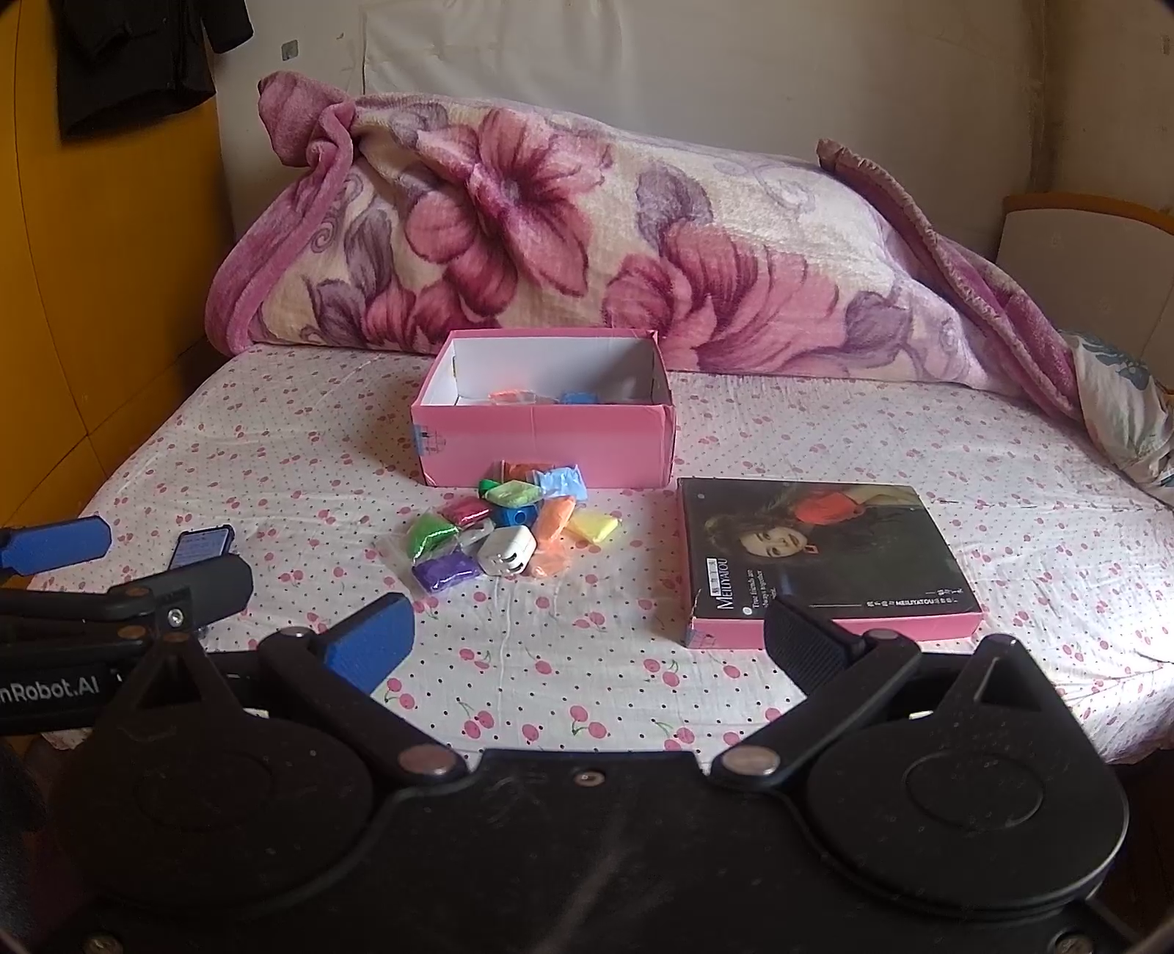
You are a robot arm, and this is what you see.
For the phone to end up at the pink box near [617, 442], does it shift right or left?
right
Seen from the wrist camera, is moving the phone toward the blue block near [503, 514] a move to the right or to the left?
right
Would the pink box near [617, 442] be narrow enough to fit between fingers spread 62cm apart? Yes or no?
Yes.
